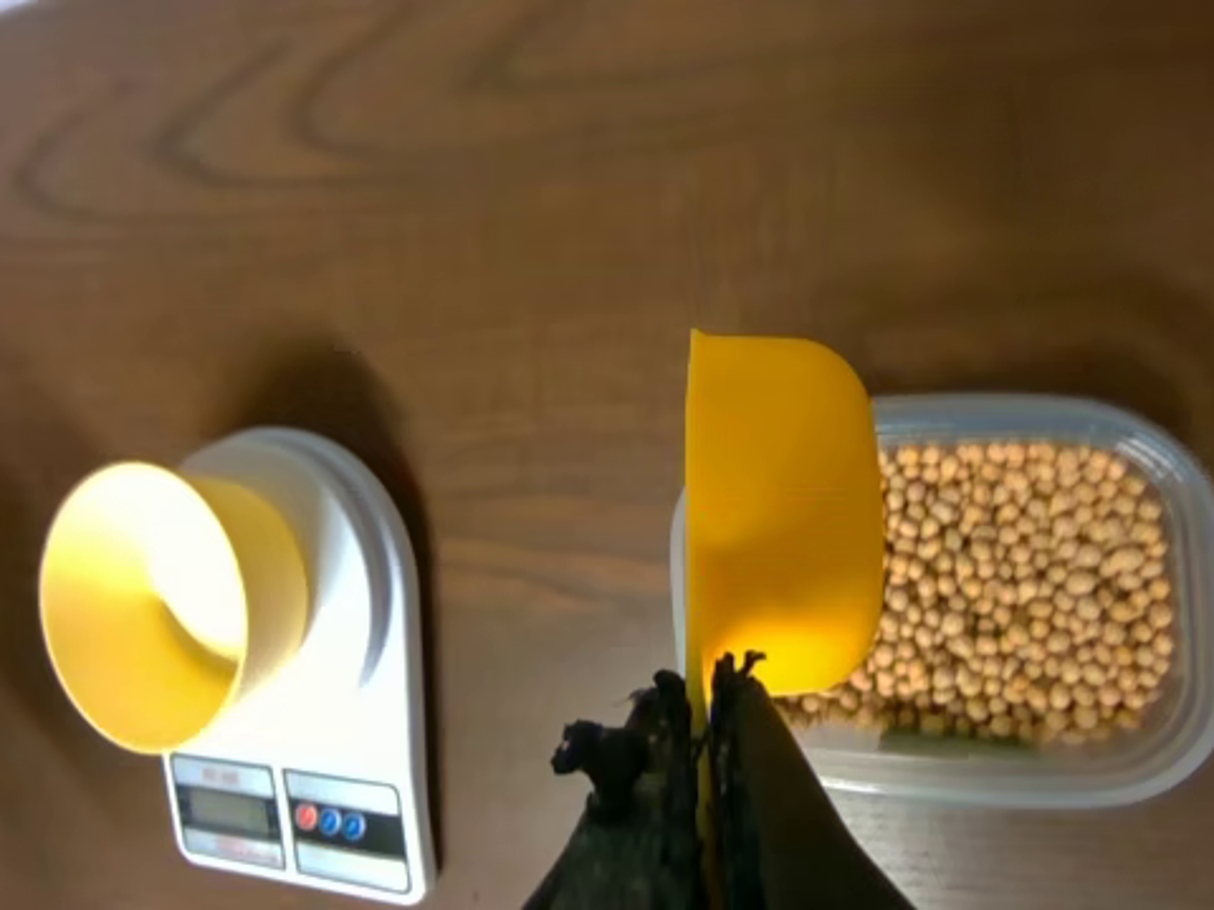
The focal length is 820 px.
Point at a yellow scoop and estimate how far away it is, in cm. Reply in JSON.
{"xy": [782, 494], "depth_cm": 10.8}
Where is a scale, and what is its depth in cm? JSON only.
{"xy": [299, 779], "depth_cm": 38.8}
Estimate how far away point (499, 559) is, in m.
0.374
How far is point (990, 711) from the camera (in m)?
0.258
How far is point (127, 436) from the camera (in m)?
0.448
